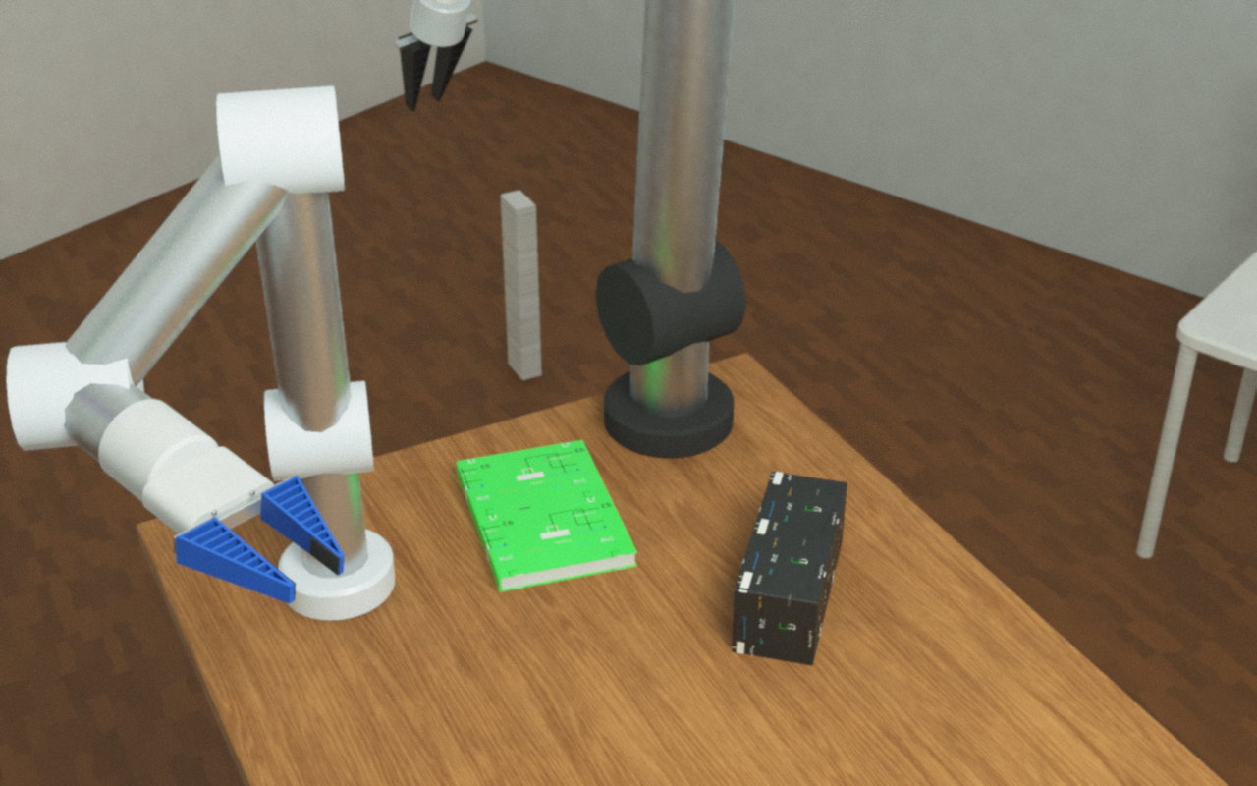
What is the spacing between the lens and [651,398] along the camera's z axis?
1.721 m

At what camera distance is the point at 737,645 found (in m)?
1.465

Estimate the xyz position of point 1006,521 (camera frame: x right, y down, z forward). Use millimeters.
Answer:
(684, 232, 2965)

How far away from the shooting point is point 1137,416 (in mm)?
3254

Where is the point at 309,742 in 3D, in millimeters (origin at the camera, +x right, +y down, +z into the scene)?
(-268, 294, 1377)

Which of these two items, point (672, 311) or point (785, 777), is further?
point (672, 311)

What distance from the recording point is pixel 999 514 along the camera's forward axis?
2982 mm

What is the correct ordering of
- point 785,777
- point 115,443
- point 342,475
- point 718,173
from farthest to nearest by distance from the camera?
point 718,173
point 342,475
point 785,777
point 115,443

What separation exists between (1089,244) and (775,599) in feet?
8.510

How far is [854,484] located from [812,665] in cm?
28.3

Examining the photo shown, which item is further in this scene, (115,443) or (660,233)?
(660,233)

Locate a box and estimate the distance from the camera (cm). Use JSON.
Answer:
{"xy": [789, 569], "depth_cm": 145.5}

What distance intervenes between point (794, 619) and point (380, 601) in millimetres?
386

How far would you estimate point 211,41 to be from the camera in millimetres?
4050

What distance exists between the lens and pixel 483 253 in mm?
3827

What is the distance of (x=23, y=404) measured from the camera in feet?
4.005

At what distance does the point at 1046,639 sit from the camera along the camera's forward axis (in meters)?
1.487

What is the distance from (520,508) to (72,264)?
2.492 metres
